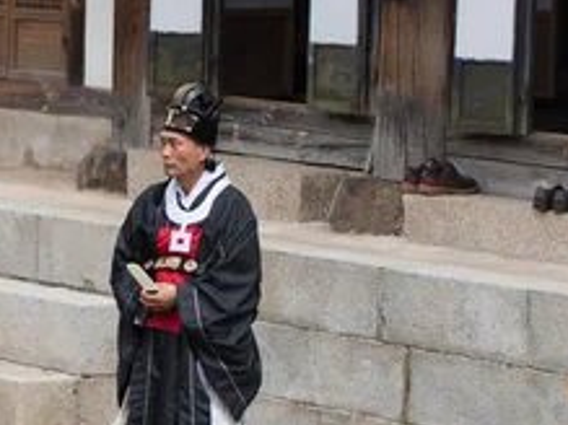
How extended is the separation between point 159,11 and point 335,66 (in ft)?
4.38

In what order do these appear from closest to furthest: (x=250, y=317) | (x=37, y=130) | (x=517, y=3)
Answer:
1. (x=250, y=317)
2. (x=517, y=3)
3. (x=37, y=130)

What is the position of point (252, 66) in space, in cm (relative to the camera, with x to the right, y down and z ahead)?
(-19, -90, 1560)

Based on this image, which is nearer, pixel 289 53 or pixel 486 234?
pixel 486 234

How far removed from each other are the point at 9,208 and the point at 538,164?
9.83 ft

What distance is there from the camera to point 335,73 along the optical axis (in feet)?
44.1

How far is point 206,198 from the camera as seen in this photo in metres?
10.3

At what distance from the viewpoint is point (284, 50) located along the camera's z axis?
51.8 feet

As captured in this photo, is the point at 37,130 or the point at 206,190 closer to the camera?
the point at 206,190

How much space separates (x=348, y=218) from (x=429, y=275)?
1.72 meters

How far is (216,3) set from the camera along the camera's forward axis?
14134mm

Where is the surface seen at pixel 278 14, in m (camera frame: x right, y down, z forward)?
(-0.03, -1.23, 15.64)

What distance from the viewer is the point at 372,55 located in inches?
524

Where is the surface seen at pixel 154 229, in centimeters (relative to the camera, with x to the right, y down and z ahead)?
(-53, 7, 1040)

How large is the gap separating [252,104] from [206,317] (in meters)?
4.24

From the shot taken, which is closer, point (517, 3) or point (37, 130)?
point (517, 3)

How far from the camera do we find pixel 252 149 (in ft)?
46.3

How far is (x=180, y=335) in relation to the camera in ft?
33.4

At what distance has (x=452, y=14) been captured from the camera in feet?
42.1

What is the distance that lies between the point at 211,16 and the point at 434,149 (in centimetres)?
179

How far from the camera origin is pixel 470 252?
12.5m

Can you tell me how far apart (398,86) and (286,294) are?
1.51 m

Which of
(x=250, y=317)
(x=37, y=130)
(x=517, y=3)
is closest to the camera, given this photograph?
(x=250, y=317)
